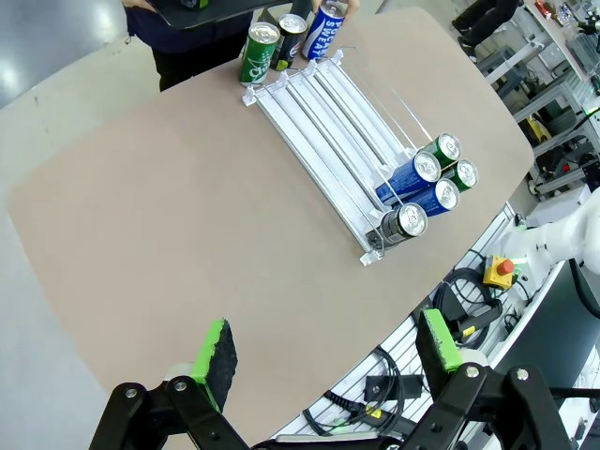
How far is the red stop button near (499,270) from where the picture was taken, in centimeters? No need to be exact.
79 cm
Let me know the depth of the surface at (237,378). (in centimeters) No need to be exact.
50 cm
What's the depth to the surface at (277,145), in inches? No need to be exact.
23 in
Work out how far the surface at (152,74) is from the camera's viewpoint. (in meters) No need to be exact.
1.47 m
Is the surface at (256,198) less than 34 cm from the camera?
no
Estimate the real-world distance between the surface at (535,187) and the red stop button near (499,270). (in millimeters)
1819 mm
